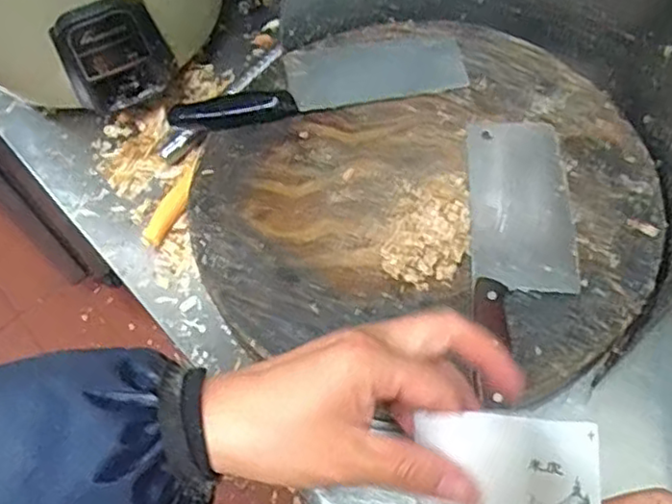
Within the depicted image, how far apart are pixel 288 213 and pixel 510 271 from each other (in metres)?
0.210

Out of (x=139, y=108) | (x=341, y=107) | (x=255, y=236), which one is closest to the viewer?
(x=255, y=236)

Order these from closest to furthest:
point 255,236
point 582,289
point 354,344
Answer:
point 354,344 < point 582,289 < point 255,236

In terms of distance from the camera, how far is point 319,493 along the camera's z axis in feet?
1.831

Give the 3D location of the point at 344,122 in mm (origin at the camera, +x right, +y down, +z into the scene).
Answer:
(9, -131, 674)

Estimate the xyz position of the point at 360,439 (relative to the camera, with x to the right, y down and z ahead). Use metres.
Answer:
(0.010, 0.074, 0.263)

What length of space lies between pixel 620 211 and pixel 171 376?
462 millimetres

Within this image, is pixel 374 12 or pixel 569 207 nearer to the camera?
pixel 569 207

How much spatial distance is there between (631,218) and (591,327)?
0.119 meters

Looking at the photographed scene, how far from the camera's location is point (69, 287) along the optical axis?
1.550 metres

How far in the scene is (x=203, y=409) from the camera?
0.267 metres

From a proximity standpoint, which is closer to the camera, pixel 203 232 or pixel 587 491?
pixel 587 491

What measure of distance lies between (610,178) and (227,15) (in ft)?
1.735

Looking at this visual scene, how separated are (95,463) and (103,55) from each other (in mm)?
545

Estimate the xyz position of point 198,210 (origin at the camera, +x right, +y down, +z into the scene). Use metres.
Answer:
(-0.132, -0.040, 0.638)

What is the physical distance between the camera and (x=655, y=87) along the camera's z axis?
0.634 metres

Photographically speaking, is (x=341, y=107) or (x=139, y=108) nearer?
(x=341, y=107)

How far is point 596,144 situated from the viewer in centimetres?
63.4

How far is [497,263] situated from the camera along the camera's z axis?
57.0 centimetres

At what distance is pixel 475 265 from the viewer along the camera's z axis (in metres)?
0.570

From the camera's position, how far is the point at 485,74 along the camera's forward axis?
0.687 m

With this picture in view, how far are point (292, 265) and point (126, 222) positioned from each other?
23.0 centimetres

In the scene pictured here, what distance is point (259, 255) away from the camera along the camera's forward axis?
61.0 cm
